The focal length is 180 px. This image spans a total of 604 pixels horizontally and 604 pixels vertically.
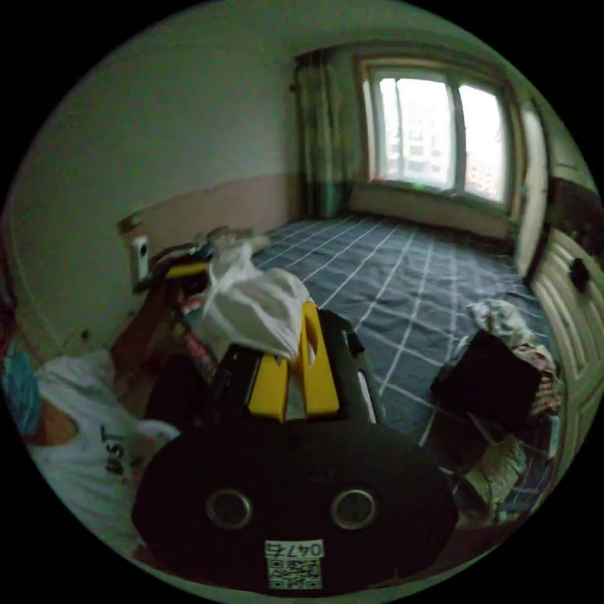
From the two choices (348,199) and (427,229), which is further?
(348,199)

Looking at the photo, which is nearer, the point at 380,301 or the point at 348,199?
the point at 380,301

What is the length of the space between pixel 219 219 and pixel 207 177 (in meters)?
0.50

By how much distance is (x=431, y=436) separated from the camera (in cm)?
41.6

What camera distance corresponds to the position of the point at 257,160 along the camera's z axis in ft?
5.57

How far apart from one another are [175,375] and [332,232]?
1.94 metres

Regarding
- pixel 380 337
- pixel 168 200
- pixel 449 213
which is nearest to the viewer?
pixel 380 337

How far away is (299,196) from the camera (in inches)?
93.34

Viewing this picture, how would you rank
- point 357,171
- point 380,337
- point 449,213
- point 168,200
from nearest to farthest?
1. point 380,337
2. point 168,200
3. point 449,213
4. point 357,171

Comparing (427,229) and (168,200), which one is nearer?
(168,200)

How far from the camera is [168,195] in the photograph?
3.975 ft

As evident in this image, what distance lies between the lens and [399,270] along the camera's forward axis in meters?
1.20

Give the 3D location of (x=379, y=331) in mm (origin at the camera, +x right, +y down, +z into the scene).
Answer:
(365, 127, 811)

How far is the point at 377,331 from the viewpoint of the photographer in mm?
815

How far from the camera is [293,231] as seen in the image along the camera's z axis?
2064mm

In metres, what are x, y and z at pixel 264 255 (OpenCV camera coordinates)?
(-0.364, -0.458, 1.559)

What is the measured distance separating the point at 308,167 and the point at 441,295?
92.79 inches

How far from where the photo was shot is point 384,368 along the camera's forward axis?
66.7 centimetres

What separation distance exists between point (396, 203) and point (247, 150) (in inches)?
80.22

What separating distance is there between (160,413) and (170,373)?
8.55 inches

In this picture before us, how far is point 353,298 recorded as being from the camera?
100.5 centimetres

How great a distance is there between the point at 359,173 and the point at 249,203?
1633 millimetres

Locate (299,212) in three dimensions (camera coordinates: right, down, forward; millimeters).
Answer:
(-78, -1426, 2486)
